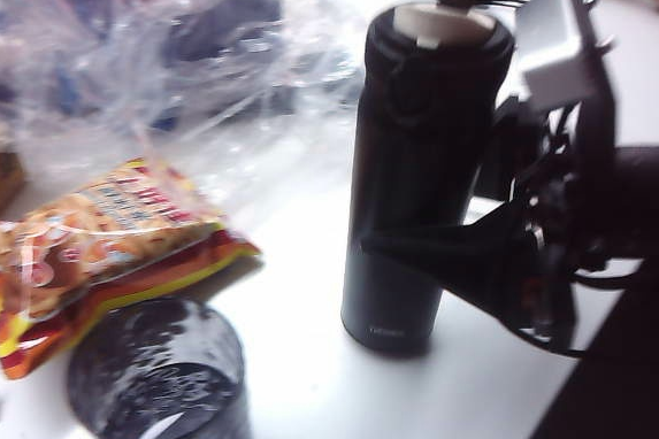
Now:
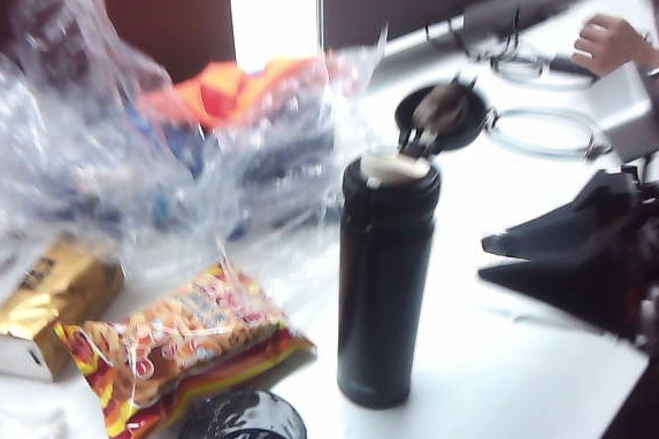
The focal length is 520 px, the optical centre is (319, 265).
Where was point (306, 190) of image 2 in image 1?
[247, 69]
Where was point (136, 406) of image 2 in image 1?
[30, 320]
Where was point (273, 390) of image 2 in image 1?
[207, 302]
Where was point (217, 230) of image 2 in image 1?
[137, 113]
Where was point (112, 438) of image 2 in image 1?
[2, 358]
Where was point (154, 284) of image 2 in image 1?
[64, 180]
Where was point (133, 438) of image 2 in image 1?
[29, 359]
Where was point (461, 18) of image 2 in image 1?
out of view
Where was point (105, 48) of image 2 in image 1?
out of view
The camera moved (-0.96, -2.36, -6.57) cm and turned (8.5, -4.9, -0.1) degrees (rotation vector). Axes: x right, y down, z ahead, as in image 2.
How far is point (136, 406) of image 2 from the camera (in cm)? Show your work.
Match in image 1: (30, 320)
Lens distortion: small
Without the rotation = (30, 320) rotated by (-8.5, 4.9, 0.1) degrees = (79, 395)
Shift in x = 79 - 136 = -57 px
Pixels from centre = 79 - 319 = -240 px
Depth = (focal length · move right - pixels from centre · move ahead) / shift = (520 · (-0.96) - (-240) · (-6.57)) / (-57) = (-499.2 - 1576.8) / (-57) = -2076 / (-57) = 36.4 cm
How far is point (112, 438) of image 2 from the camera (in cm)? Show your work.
Match in image 1: (2, 358)
Lens distortion: small
Without the rotation = (2, 358) rotated by (-8.5, 4.9, 0.1) degrees = (50, 433)
Shift in x = 50 - 112 = -62 px
Pixels from centre = 50 - 319 = -269 px
Depth = (focal length · move right - pixels from centre · move ahead) / shift = (520 · (-0.96) - (-269) · (-6.57)) / (-62) = (-499.2 - 1767.33) / (-62) = -2266.53 / (-62) = 36.6 cm
